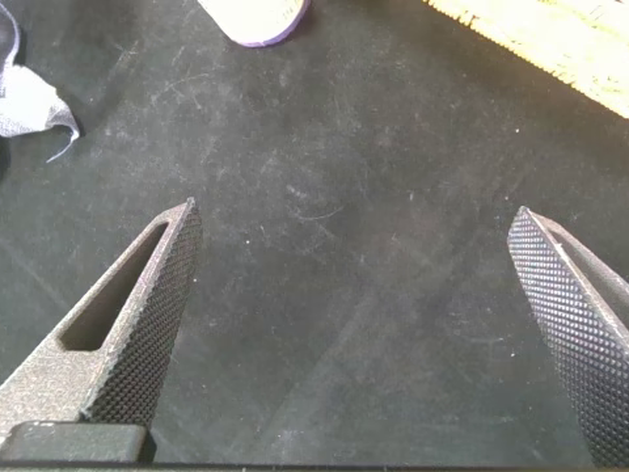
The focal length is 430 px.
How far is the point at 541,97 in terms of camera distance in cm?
24.4

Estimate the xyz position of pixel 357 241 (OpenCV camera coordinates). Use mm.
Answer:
(27, 4, 268)

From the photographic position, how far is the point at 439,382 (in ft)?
0.832

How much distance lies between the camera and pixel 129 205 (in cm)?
30.5

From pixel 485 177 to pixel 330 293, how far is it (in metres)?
0.117

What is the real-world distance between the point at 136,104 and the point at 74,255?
119mm

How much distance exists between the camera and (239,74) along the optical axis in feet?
0.950

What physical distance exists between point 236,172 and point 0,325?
221mm

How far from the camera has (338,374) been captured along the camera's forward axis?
267 millimetres

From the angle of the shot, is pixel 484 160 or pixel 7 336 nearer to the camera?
pixel 484 160

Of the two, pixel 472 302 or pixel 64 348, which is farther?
pixel 472 302

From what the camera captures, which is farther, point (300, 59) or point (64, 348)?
point (300, 59)

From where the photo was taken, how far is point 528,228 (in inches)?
4.55

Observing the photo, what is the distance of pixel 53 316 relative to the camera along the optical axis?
315 mm

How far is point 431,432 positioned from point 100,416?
229 millimetres

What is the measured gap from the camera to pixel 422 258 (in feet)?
0.847

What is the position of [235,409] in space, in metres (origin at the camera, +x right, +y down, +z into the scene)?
(-0.052, 0.115, 0.282)

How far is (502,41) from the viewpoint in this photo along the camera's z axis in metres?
0.247

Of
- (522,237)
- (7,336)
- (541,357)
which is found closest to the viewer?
(522,237)

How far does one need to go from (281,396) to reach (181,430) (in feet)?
0.251

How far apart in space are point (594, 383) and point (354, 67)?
0.235 meters

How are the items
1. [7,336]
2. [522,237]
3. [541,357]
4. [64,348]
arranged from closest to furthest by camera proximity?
1. [64,348]
2. [522,237]
3. [541,357]
4. [7,336]

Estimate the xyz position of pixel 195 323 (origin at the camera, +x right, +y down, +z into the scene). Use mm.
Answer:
(-80, 59, 290)
